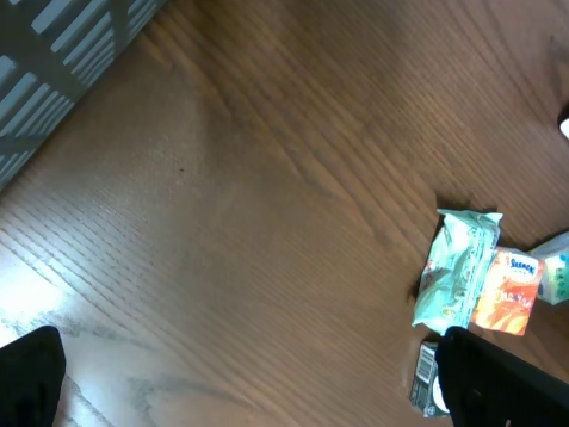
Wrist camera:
What lateral correction lines the TCP up with the teal packet located at (461, 258)?
[a] 184 mm right
[b] 184 mm left
=> a
How far is it, along the gripper's heading, from the fingertips to the teal packet located at (461, 258)?
[a] 305 mm
[b] 442 mm
[c] 210 mm
=> c
Does the orange packet located at (515, 271) appear on the left or right relative to the tool tip?
[a] left
[b] right
=> b
Still short of the orange packet located at (515, 271) after the jaws advance 98 mm straight ahead?
[a] Yes
[b] No
=> a
